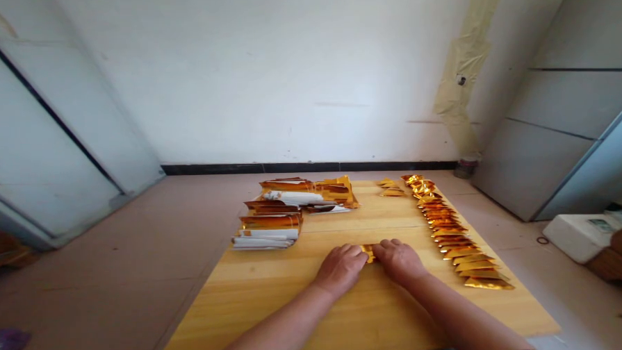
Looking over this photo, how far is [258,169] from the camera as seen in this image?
2.00 m

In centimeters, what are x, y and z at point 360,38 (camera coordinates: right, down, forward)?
(32.0, -117.4, 137.4)

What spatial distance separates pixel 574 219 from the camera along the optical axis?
846 millimetres

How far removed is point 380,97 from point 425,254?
4.960 ft

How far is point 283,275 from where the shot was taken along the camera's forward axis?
0.46 meters

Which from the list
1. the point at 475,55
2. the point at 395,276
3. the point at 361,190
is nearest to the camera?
the point at 395,276

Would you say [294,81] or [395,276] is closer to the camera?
[395,276]

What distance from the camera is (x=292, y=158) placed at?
73.57 inches

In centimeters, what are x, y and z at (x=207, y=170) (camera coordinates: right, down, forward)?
(-78.7, -5.2, 204.6)

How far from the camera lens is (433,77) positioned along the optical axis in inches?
54.47

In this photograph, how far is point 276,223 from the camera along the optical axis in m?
0.57

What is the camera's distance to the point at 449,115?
1515mm

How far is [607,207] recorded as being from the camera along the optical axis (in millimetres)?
952

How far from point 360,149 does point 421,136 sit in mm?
525

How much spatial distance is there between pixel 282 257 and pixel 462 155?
1843 mm

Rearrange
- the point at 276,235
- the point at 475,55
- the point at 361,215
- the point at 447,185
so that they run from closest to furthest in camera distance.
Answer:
the point at 276,235 < the point at 361,215 < the point at 475,55 < the point at 447,185

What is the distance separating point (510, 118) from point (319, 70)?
1.35 m

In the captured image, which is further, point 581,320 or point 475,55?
point 475,55

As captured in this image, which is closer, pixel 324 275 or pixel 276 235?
pixel 324 275

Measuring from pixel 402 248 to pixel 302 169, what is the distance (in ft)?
5.22

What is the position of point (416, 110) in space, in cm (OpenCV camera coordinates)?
(79.4, -66.5, 153.0)

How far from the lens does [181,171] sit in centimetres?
209.7

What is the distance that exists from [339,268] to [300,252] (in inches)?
5.29
